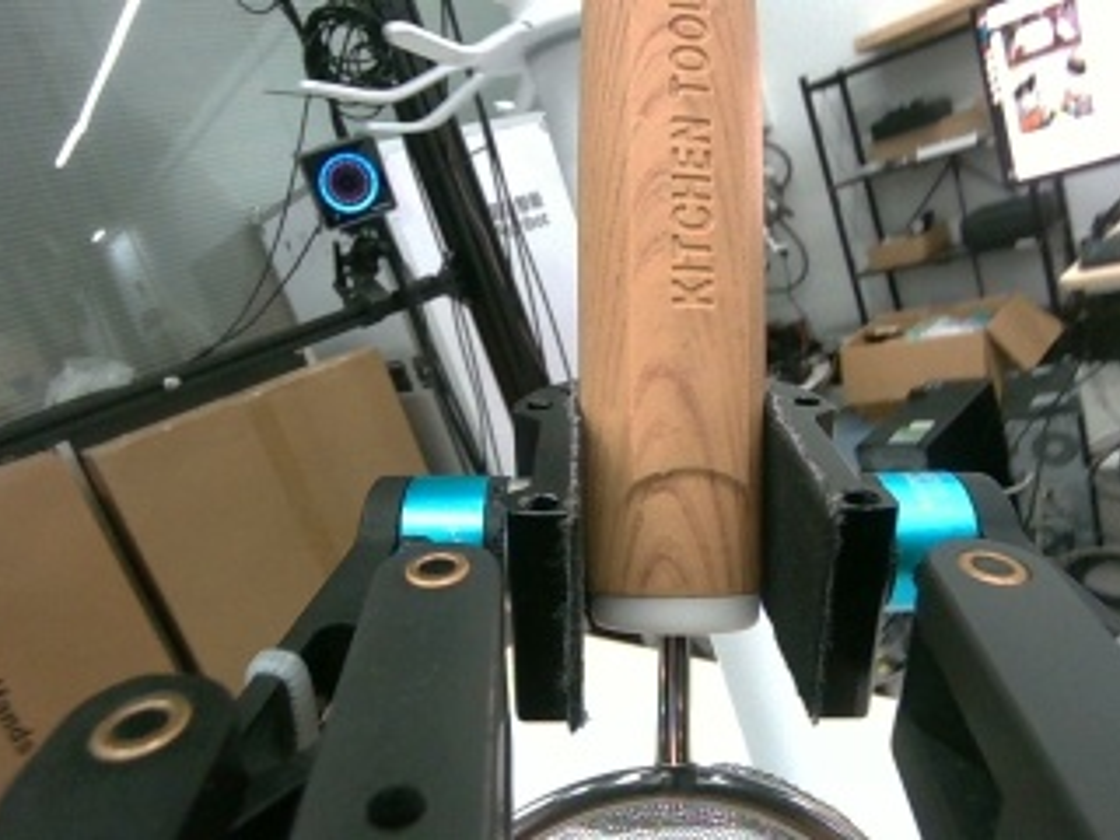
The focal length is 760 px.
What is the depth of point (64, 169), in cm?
261.5
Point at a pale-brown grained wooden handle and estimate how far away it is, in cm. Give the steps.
Pixel: (666, 145)
Edge pixels: (582, 311), (761, 311)
Size in the image = 761 - 582 = 179 px
Actual size ≈ 2.4 cm
Distance = focal length * actual size / size in the image = 760 * 2.4 / 179 = 10.2 cm
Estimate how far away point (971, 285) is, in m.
3.00
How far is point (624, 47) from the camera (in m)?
0.10
